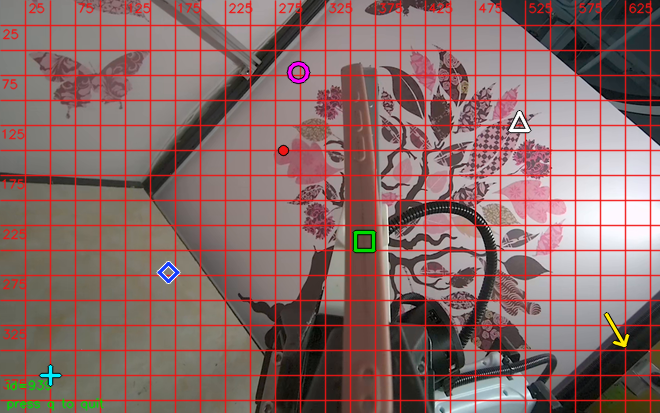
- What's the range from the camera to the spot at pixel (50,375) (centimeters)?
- 46.0 cm
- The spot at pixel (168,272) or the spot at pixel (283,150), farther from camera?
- The spot at pixel (283,150)
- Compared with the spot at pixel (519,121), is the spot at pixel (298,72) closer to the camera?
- Nope
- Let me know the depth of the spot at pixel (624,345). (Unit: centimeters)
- 60.9 cm
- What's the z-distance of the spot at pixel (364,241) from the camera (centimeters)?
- 7.4 cm
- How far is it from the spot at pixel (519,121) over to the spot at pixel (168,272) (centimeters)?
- 85.4 cm
